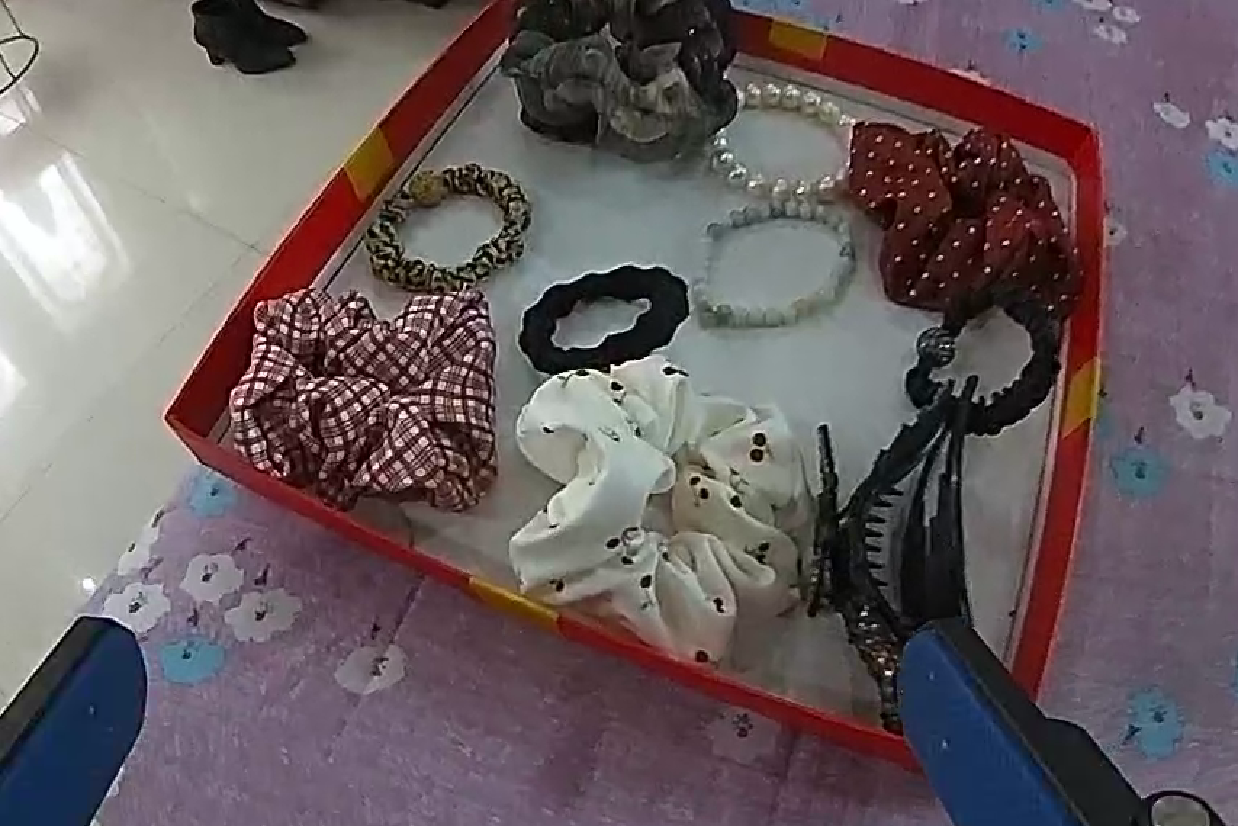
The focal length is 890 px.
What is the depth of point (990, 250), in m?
0.271
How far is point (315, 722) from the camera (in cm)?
23.6
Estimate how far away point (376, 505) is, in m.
0.265
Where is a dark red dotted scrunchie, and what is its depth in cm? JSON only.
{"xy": [961, 218], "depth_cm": 28.1}
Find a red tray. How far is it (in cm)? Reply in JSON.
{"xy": [1063, 545], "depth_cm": 22.1}
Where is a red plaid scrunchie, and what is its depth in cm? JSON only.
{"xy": [373, 407], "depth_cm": 25.2}
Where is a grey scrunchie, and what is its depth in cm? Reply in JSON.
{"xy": [627, 58], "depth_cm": 31.8}
